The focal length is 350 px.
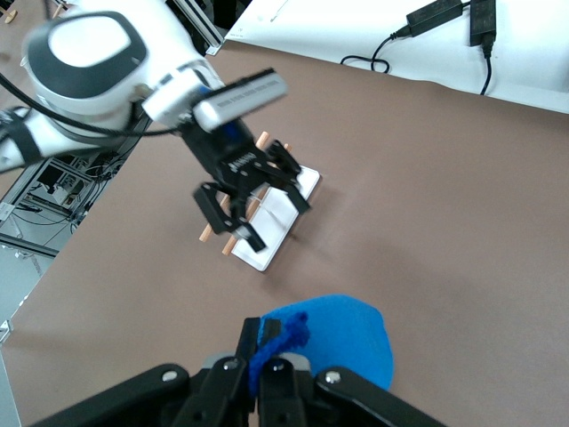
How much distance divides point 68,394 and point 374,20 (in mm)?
1210

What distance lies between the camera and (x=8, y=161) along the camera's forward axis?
0.44m

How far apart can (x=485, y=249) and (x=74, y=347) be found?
0.99 m

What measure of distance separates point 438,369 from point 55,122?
61.9 centimetres

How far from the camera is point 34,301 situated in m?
1.08

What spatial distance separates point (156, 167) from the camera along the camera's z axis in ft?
3.44

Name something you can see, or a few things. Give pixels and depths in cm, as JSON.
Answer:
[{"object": "towel", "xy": [342, 334], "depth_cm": 17.3}, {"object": "rack", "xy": [273, 217], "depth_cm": 75.2}]

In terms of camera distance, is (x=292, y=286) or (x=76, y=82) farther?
(x=292, y=286)

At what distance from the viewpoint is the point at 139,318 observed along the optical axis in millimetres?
834

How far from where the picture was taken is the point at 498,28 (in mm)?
686

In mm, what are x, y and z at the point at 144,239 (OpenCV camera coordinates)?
(-390, 68, 941)

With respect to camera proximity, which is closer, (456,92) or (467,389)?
(467,389)

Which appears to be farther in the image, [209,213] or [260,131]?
[260,131]

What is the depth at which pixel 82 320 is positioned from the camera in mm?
929

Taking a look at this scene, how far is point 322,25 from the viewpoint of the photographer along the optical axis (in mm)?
951

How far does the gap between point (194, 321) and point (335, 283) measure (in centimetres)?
33.3

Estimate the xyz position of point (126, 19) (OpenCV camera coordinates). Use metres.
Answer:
(-0.178, -0.218, 0.379)

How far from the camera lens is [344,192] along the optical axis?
704mm
